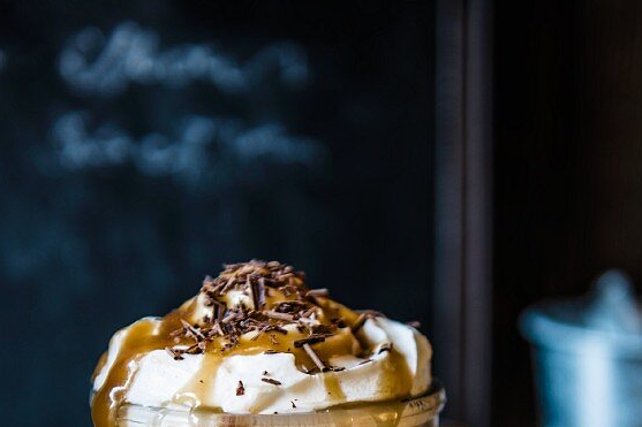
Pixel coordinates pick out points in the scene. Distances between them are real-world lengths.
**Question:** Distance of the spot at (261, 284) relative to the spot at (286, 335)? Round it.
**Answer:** About 2 cm

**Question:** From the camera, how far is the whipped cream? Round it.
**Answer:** About 45 cm

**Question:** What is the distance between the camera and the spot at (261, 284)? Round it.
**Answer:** About 47 cm

